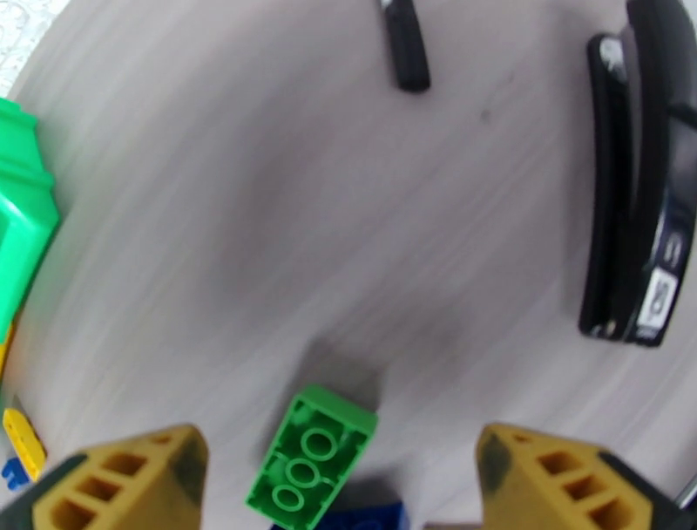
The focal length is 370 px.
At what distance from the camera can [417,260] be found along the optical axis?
0.14 metres

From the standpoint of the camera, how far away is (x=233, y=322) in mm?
154

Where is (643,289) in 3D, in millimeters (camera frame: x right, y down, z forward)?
(97, 7, 86)

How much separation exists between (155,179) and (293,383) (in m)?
0.12

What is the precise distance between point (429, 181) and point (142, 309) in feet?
0.50

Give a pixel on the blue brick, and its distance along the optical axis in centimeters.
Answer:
[370,516], 13.1 centimeters

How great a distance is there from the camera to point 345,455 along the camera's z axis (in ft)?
0.41

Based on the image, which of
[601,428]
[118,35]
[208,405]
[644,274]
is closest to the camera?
[644,274]

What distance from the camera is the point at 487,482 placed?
82mm

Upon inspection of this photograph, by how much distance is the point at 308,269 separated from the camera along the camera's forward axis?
0.15 metres

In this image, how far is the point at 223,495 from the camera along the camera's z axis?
155 millimetres

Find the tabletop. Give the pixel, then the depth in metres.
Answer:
[262,218], 0.152 metres

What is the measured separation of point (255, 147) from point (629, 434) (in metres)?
0.22

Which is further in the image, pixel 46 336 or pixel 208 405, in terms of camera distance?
pixel 46 336

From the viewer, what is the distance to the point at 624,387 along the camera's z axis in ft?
0.38

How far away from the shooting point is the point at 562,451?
6.9cm

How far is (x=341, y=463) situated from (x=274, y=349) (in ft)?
0.18

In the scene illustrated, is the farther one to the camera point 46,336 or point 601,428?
point 46,336

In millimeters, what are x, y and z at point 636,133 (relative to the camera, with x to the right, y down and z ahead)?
(113, -52, 97)
